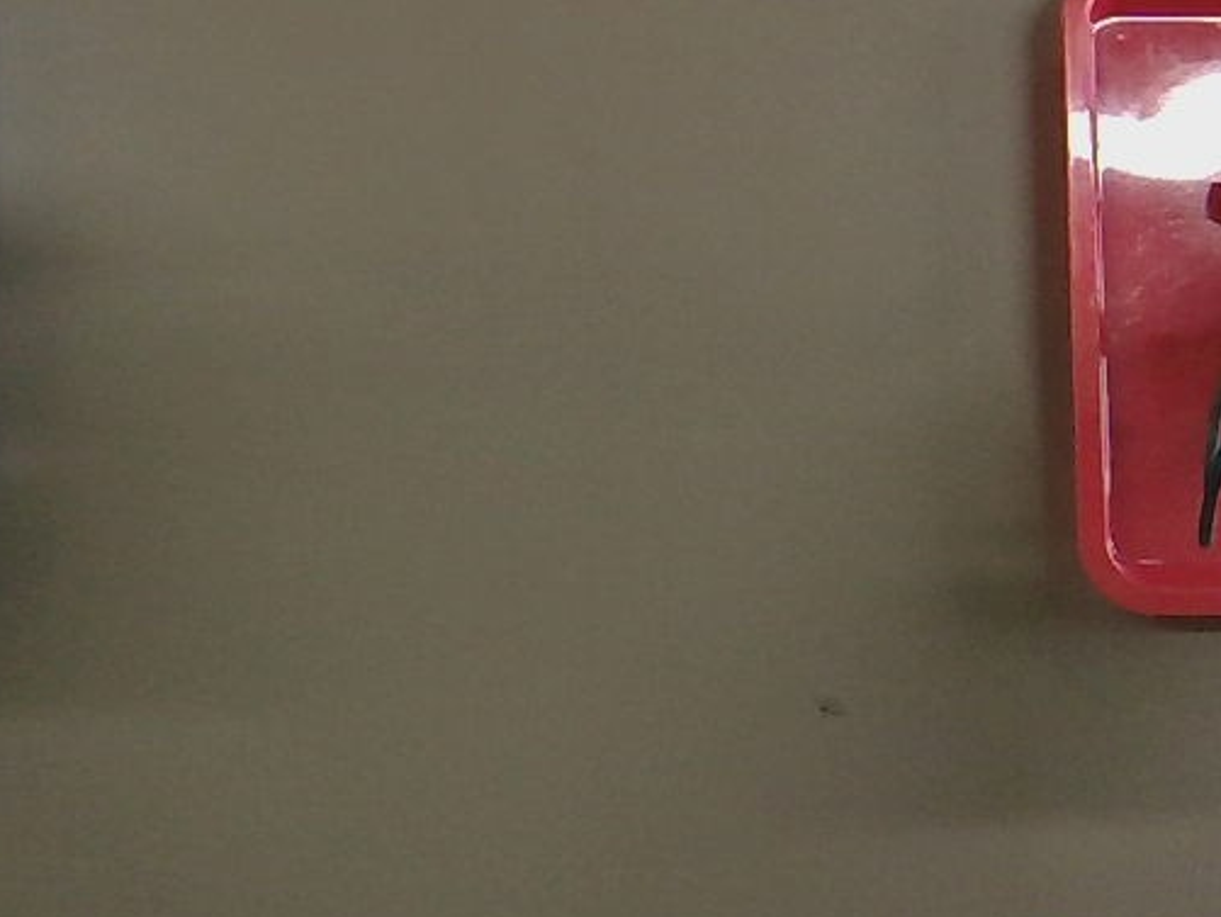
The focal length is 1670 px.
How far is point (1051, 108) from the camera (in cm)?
87.0
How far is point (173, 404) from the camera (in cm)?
85.1
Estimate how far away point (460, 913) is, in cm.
81.9
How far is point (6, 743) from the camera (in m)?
0.837
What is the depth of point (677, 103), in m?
0.873
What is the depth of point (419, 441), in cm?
85.0
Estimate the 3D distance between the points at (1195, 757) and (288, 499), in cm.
47.5
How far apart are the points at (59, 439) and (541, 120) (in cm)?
29.8
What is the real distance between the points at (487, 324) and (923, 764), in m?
0.310
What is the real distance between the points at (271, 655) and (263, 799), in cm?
7.0
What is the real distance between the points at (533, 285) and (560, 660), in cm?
19.0
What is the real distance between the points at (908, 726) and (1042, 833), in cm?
8.4
